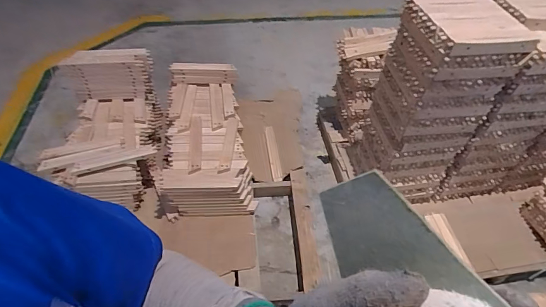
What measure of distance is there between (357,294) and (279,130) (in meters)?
1.599

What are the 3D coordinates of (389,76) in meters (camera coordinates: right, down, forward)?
(0.393, -0.261, 1.191)

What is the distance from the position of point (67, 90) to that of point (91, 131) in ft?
2.549

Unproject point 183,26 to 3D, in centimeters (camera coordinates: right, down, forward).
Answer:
(-62.4, -88.8, 246.3)

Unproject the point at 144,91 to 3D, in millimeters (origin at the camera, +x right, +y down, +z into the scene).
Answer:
(-555, -266, 1525)

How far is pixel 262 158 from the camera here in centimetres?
167.6

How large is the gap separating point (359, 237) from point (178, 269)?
21.0 cm

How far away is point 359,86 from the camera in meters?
1.504

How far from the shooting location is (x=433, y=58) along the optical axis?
37.12 inches

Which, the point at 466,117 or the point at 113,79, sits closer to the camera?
the point at 466,117

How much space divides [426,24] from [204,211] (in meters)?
0.995

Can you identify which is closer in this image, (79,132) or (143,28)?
(79,132)

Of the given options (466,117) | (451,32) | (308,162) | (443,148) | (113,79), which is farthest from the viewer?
(308,162)

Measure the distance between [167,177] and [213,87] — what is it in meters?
0.508

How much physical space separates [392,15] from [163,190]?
2.216 meters

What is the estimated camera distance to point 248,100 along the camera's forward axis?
1.877 metres

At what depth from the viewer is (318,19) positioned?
2.515 meters

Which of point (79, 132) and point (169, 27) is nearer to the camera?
point (79, 132)

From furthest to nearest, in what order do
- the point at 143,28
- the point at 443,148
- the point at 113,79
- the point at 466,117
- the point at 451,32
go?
the point at 143,28, the point at 113,79, the point at 443,148, the point at 466,117, the point at 451,32

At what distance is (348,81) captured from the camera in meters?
1.512

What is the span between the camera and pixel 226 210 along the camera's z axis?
1.394m

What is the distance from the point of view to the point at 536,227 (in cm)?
137.8

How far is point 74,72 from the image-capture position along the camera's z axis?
1.430 metres
